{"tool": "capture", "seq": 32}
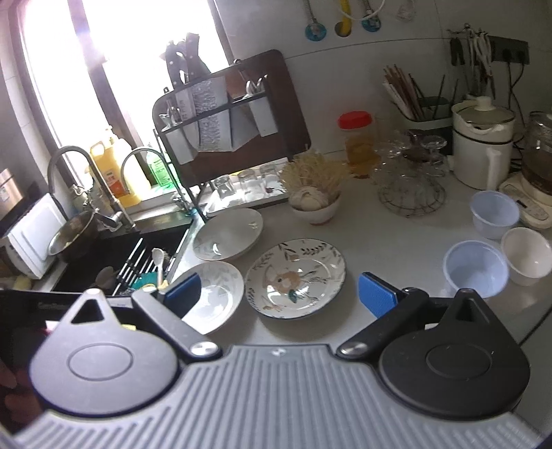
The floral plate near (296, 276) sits 46.0 centimetres from the camera.
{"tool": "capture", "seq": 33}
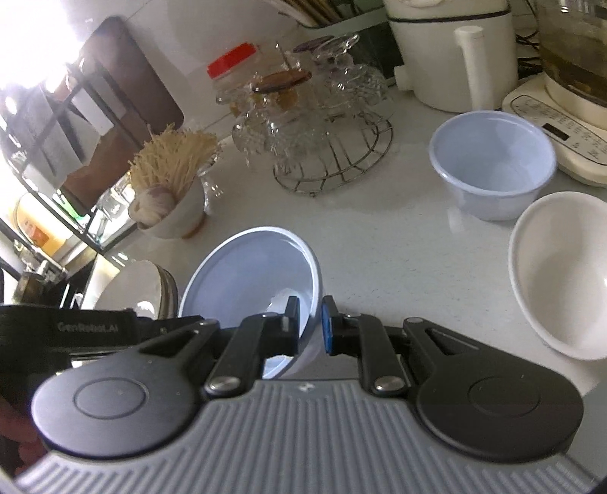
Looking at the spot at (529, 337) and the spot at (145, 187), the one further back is the spot at (145, 187).
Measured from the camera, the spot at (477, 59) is 19.0 centimetres away.
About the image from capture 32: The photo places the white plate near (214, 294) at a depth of 48.5 centimetres.
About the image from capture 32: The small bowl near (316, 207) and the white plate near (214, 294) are 27.1 centimetres apart.
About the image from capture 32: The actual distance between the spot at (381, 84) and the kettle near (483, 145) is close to 32.9 centimetres.
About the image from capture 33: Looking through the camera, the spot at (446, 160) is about 23.3 centimetres away.
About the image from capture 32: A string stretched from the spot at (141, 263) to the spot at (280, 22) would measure 85.4 centimetres.
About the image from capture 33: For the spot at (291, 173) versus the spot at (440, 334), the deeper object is the spot at (291, 173).
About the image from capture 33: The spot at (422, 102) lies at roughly 34.8 centimetres from the camera.
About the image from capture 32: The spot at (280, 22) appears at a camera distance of 53.8 centimetres.
